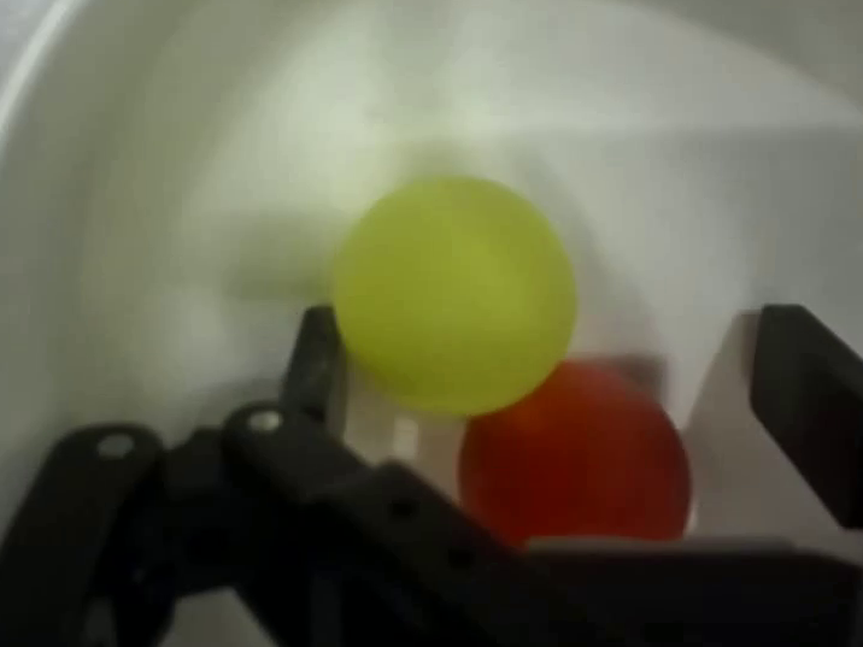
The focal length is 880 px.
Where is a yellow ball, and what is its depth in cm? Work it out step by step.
Position in the image: (452, 271)
Edge pixels: (333, 295), (575, 295)
Span in the image = 575 - 333 = 242 px
Real span ≈ 4.0 cm
Distance = focal length · real span / span in the image = 880 · 4.0 / 242 = 14.5 cm
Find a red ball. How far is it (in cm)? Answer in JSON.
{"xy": [575, 470], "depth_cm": 14.4}
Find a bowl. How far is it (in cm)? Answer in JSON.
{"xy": [752, 18], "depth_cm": 14.8}
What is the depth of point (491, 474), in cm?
14.9
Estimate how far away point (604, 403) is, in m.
0.152
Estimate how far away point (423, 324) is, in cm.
14.2
